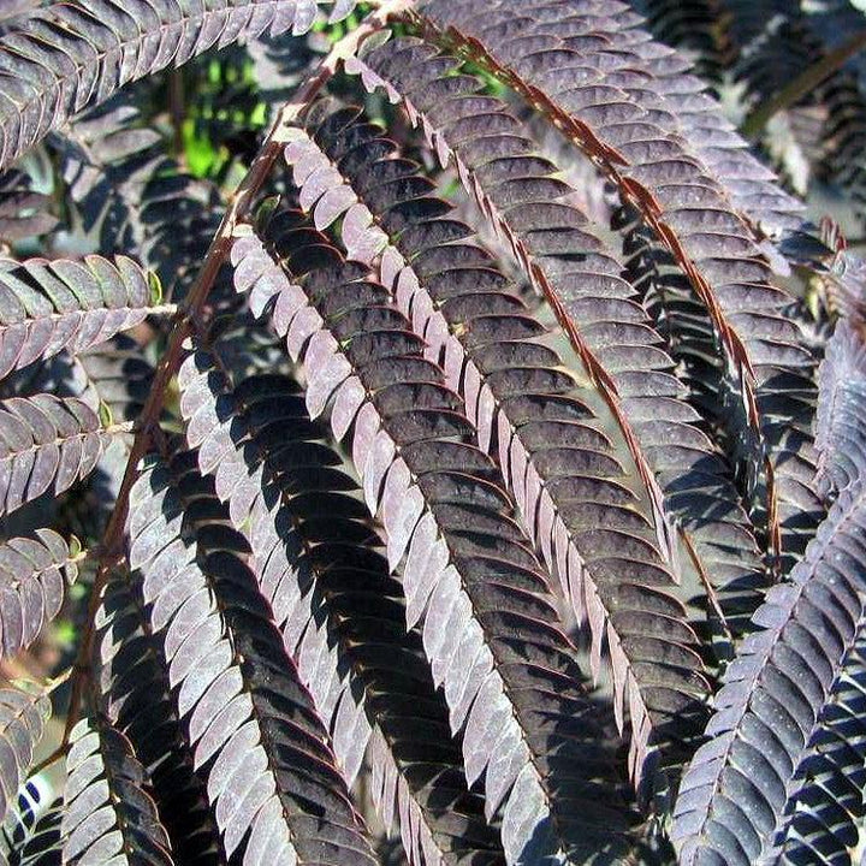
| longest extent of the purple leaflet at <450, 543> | 9 centimeters |
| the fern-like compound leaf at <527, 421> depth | 26 centimeters |
